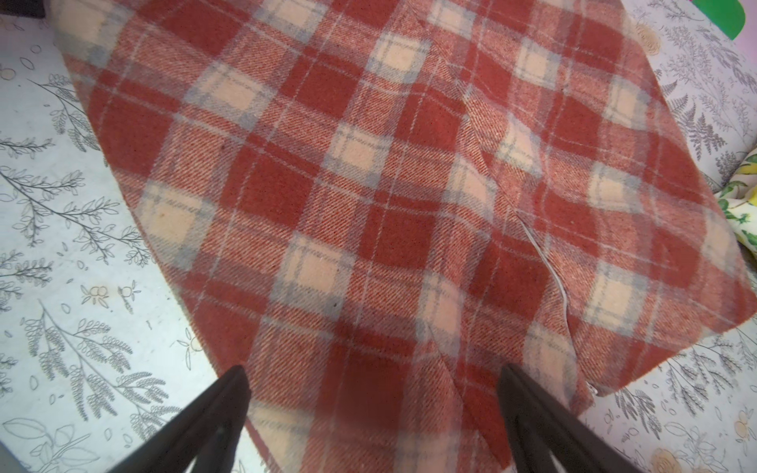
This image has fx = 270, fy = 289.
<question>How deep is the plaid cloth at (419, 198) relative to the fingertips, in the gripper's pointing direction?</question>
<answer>About 11.8 cm along the axis.</answer>
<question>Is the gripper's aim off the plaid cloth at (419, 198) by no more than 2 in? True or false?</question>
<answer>True.</answer>
